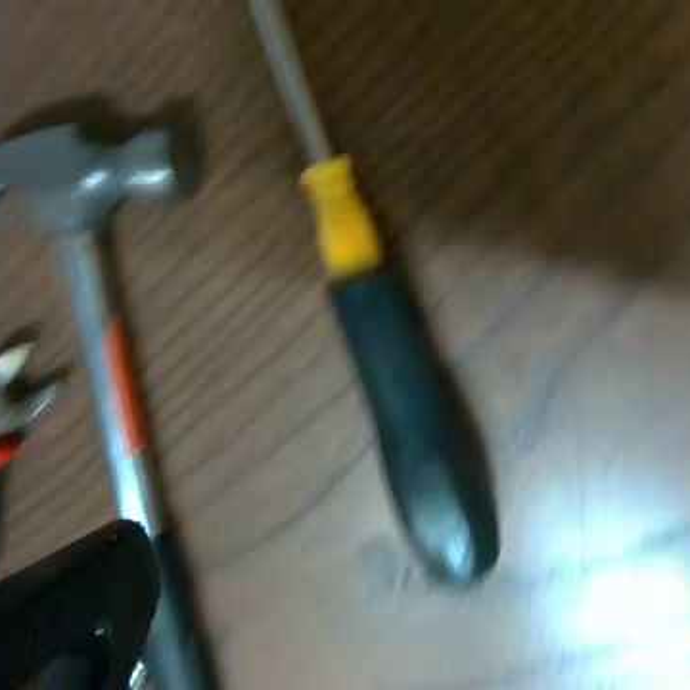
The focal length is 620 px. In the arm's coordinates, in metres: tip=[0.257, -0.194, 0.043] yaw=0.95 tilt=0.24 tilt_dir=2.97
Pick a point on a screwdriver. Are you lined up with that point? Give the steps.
Screwdriver: pixel (436, 472)
Where the gripper would land: (454, 461)
Offset right in the picture ≈ -0.003 m
Offset up in the picture ≈ -0.002 m
Picture right, in the arm's axes = (cos(yaw), sin(yaw)) = (cos(0.95), sin(0.95)) = (0.582, 0.813)
Picture up, in the arm's axes = (-sin(yaw), cos(yaw)) = (-0.813, 0.582)
Move = offset right * picture right + offset up * picture up = -0.003 * (0.582, 0.813) + (-0.002) * (-0.813, 0.582) = (0.000, -0.004) m
Goal = tip + move = (0.257, -0.194) + (0.000, -0.004) = (0.257, -0.198) m
Length of the move = sqrt(0.000^2 + (-0.004)^2) = 0.004 m
Lined up (within 0.02 m)? 0.004 < 0.02, so yes
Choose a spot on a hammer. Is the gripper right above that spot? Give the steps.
Hammer: pixel (79, 175)
Where the gripper would land: (454, 461)
Offset right in the picture ≈ -0.080 m
Offset up in the picture ≈ 0.061 m
Picture right, in the arm's axes = (cos(yaw), sin(yaw)) = (cos(0.95), sin(0.95)) = (0.582, 0.813)
Picture up, in the arm's axes = (-sin(yaw), cos(yaw)) = (-0.813, 0.582)
Move = offset right * picture right + offset up * picture up = -0.080 * (0.582, 0.813) + 0.061 * (-0.813, 0.582) = (-0.096, -0.030) m
Goal = tip + move = (0.257, -0.194) + (-0.096, -0.030) = (0.161, -0.224) m
Length of the move = sqrt((-0.096)^2 + (-0.030)^2) = 0.101 m
Lined up (within 0.02 m)? 0.101 >= 0.02, so no
